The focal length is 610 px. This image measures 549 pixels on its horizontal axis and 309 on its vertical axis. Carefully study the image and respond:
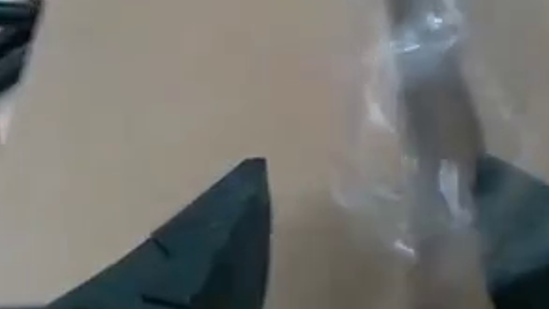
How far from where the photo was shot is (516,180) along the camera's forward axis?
9.3 centimetres

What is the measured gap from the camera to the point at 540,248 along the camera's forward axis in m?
0.08

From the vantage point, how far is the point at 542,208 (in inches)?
3.30

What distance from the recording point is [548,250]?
8.0cm

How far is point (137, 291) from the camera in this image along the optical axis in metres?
0.07

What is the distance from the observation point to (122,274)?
6.8 centimetres

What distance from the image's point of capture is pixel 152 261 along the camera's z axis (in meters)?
0.07
